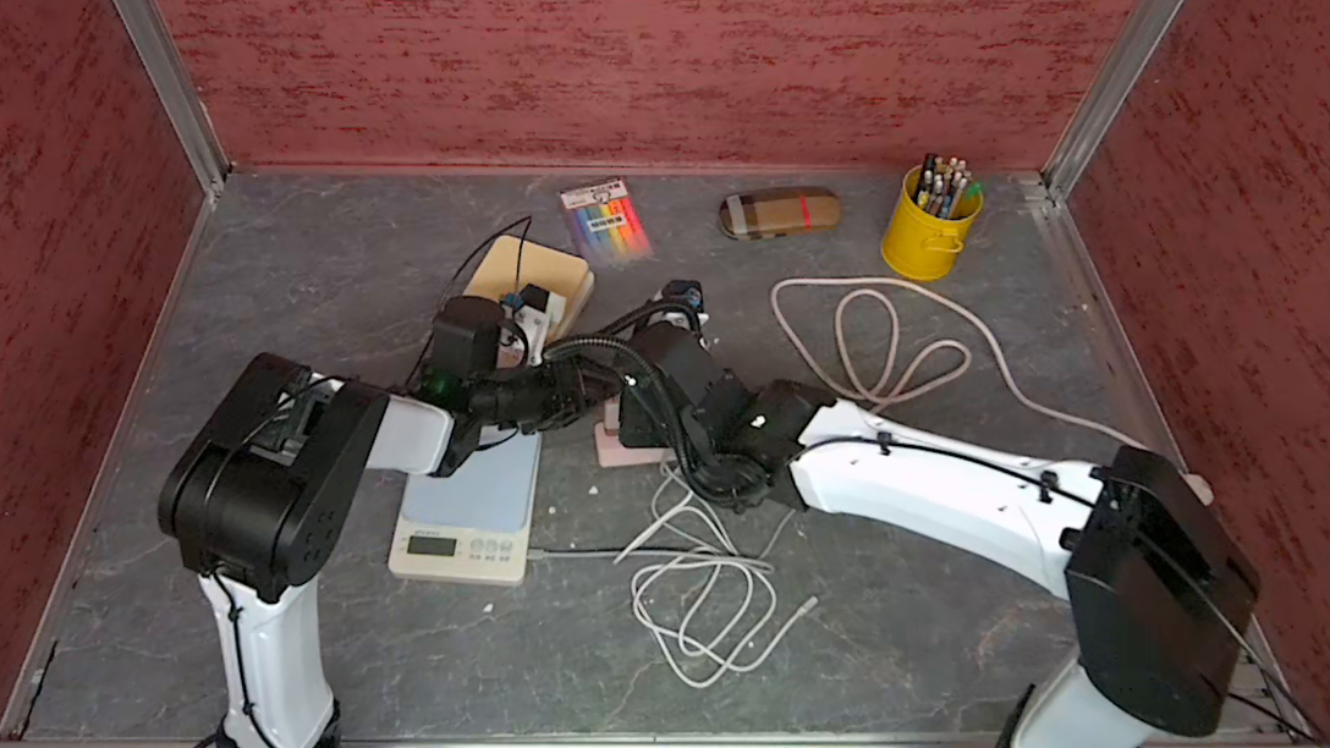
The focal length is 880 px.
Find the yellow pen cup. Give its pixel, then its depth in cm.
(916, 243), 107.0 cm
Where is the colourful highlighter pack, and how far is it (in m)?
(605, 227), 1.156 m
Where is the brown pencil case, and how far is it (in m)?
(778, 212), 1.158 m
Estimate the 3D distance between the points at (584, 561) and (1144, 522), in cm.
53.2
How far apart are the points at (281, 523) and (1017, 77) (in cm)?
103.5
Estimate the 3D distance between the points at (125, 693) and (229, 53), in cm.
72.6
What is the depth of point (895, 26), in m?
1.079
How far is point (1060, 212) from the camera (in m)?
1.265
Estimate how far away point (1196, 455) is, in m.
0.999
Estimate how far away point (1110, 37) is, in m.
1.096
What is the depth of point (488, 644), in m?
0.838
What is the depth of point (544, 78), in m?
1.137
